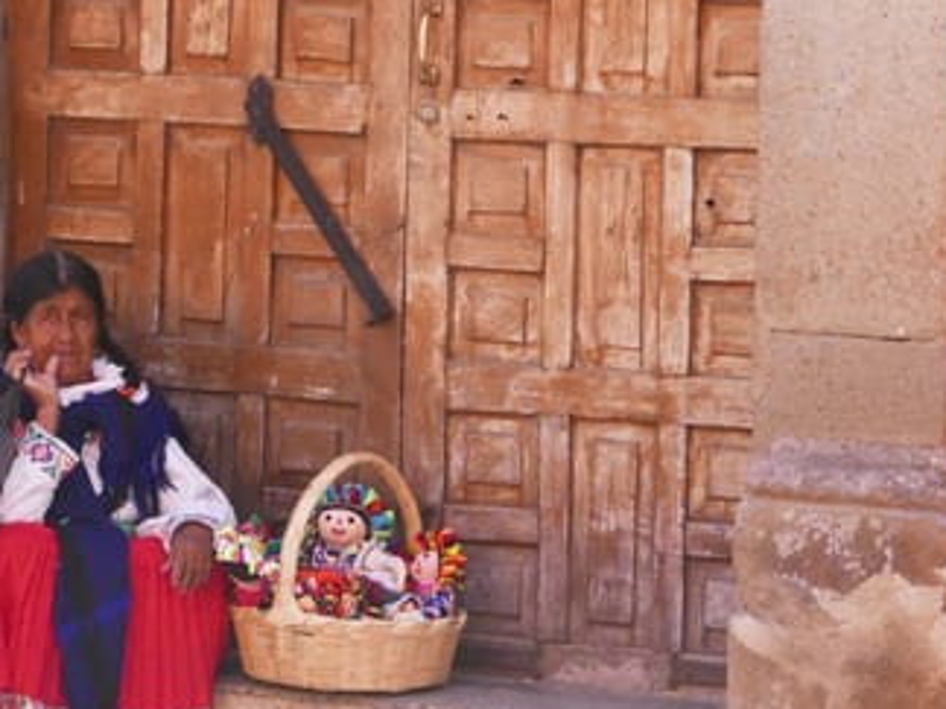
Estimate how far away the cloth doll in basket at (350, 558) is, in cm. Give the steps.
Opposite edges: (353, 481), (353, 619)
Physical size ≈ 24.9 cm
Apparent size = 619 - 481 = 138 px
Focal length ≈ 3550 px
Distance = focal length · physical size / apparent size = 3550 · 24.9 / 138 = 640.5 cm
